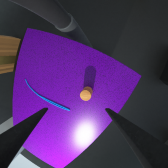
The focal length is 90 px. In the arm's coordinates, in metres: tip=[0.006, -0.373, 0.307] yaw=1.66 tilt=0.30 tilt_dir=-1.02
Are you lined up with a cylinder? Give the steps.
Cylinder: pixel (86, 93)
Where the gripper would land: (93, 79)
Gap right in the image: about -0.018 m
Gap up in the image: about -0.045 m
Image right, in the arm's axes = (cos(yaw), sin(yaw)) = (cos(1.66), sin(1.66)) = (-0.089, 0.996)
Image up, in the arm's axes = (-sin(yaw), cos(yaw)) = (-0.996, -0.089)
Move = gap right * image right + gap up * image up = -0.018 * (-0.089, 0.996) + (-0.045) * (-0.996, -0.089) = (0.046, -0.014) m
Goal = tip + move = (0.006, -0.373) + (0.046, -0.014) = (0.052, -0.387) m
Distance to move = sqrt(0.046^2 + (-0.014)^2) = 0.048 m
Lined up (within 0.02 m)? 0.048 >= 0.02, so no
